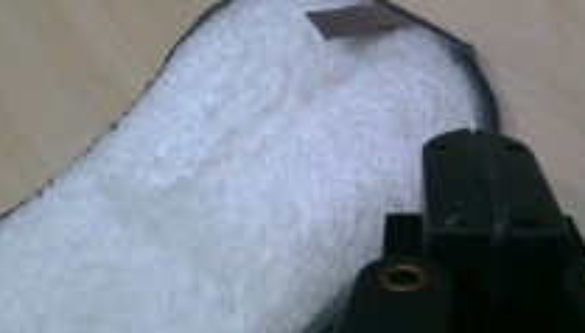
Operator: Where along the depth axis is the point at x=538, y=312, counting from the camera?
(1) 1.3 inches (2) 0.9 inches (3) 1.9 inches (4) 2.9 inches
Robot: (4) 2.9 inches
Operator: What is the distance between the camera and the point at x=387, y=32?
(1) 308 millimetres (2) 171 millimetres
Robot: (2) 171 millimetres
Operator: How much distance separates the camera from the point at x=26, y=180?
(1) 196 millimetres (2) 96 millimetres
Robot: (1) 196 millimetres
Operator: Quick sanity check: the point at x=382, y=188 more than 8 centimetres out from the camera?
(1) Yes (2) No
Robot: (1) Yes
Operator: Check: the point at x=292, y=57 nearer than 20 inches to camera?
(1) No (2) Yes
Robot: (2) Yes
